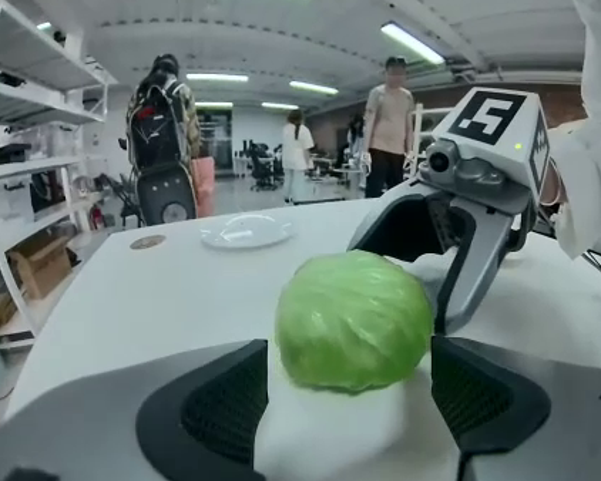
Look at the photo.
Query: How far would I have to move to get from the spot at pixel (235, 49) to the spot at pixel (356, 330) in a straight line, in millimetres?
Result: 5004 millimetres
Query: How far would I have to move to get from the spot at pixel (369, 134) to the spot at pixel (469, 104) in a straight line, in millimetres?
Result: 1949 millimetres
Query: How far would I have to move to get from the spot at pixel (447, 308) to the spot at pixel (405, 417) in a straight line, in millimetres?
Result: 66 millimetres
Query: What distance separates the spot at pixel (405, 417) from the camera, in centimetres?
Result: 9 centimetres
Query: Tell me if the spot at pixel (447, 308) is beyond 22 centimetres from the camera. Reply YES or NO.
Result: NO
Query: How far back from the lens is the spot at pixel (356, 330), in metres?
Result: 0.10 metres
